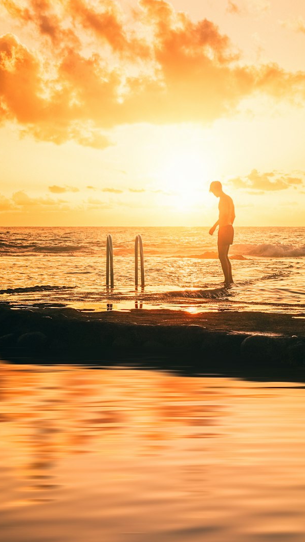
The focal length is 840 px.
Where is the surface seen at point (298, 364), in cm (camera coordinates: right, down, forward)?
(163, 105, 947)

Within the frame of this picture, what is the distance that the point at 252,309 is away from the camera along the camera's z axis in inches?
572

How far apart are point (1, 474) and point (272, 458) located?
169 cm

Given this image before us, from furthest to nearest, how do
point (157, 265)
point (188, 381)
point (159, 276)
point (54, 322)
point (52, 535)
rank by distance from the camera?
point (157, 265), point (159, 276), point (54, 322), point (188, 381), point (52, 535)

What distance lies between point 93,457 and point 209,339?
5.23 m

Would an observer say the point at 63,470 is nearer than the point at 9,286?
Yes

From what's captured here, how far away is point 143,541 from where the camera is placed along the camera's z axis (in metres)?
3.89

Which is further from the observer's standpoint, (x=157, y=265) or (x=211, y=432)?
(x=157, y=265)

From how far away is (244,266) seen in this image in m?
30.5

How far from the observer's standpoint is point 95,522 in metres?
4.14

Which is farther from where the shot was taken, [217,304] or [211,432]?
[217,304]

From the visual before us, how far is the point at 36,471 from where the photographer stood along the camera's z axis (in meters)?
5.05

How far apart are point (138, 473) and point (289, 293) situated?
13.5m

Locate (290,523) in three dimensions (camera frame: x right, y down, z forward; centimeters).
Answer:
(67, 122, 412)

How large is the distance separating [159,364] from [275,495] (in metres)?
5.06

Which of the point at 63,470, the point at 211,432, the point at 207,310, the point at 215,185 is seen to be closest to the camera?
the point at 63,470

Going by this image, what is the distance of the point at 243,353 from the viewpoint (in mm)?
10076

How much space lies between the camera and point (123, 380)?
851 centimetres

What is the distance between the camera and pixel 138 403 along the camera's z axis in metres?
7.20

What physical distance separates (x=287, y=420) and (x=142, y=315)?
6.59 metres

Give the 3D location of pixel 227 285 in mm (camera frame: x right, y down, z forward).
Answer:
(1785, 333, 19934)

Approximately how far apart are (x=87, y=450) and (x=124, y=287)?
1480cm

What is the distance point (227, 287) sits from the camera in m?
19.7
